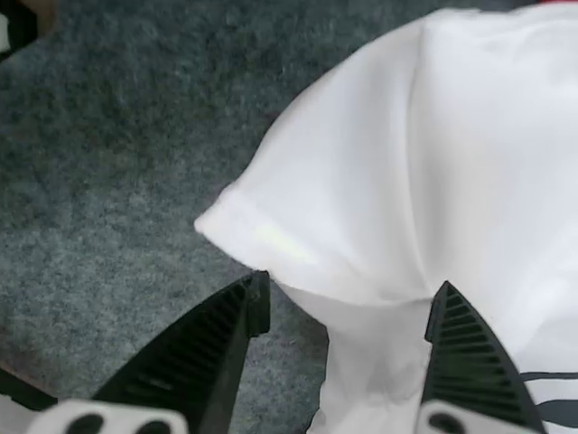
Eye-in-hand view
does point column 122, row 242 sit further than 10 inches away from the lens no
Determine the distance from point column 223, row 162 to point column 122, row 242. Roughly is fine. 2 inches
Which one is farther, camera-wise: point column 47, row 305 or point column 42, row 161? point column 47, row 305
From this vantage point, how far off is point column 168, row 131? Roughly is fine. 5 inches
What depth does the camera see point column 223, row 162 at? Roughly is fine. 6 inches
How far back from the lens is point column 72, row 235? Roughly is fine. 6 inches
